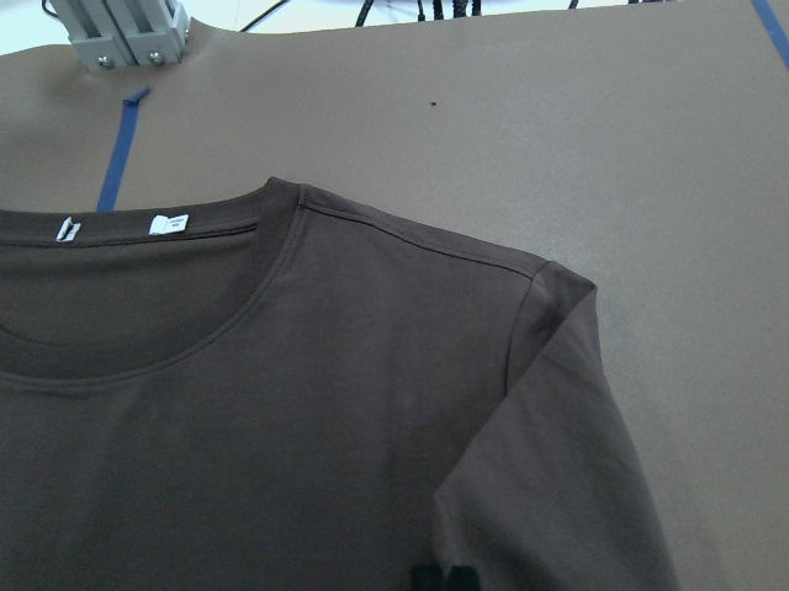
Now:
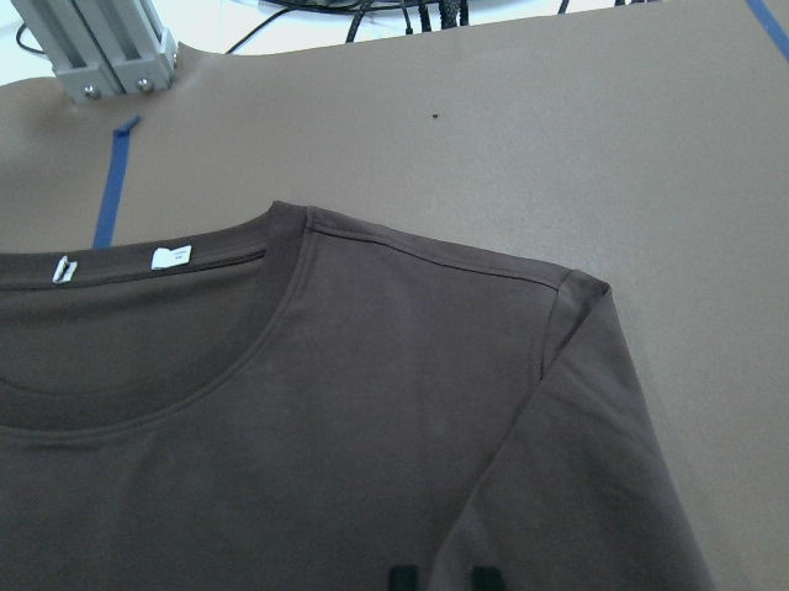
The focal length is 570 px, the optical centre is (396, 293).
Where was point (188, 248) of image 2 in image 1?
[185, 216]
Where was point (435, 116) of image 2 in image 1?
[433, 104]
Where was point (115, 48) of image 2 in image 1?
[128, 20]
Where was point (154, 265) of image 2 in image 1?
[152, 231]
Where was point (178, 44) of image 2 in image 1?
[190, 20]
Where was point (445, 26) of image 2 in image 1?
[456, 15]
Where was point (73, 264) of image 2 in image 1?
[76, 225]
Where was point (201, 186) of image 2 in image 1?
[203, 158]
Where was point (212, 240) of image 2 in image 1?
[209, 211]
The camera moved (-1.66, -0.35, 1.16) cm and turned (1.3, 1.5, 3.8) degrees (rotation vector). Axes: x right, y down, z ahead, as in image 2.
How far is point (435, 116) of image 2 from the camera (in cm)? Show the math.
Same point in image 1: (433, 104)
Lens distortion: small
With the camera's turn undone = (433, 104) rotated by (-1.3, -1.5, -3.8) degrees = (406, 117)
Disparity in x = 406 - 435 = -29 px
Pixels from centre = 406 - 396 = 10 px
Depth = (focal length · move right - pixels from centre · move ahead) / disparity = (570 · (-1.66) - 10 · 1.16) / (-29) = (-946.2 - 11.6) / (-29) = -957.8 / (-29) = 33.0 cm
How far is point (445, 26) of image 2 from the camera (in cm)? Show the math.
Same point in image 1: (456, 15)
Lens distortion: small
With the camera's turn undone = (456, 15) rotated by (-1.3, -1.5, -3.8) degrees = (423, 29)
Disparity in x = 423 - 445 = -22 px
Pixels from centre = 423 - 396 = 27 px
Depth = (focal length · move right - pixels from centre · move ahead) / disparity = (570 · (-1.66) - 27 · 1.16) / (-22) = (-946.2 - 31.32) / (-22) = -977.52 / (-22) = 44.4 cm
